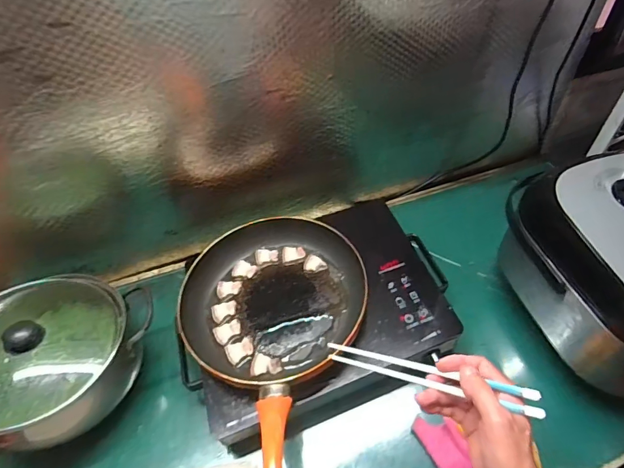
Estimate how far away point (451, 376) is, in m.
0.43
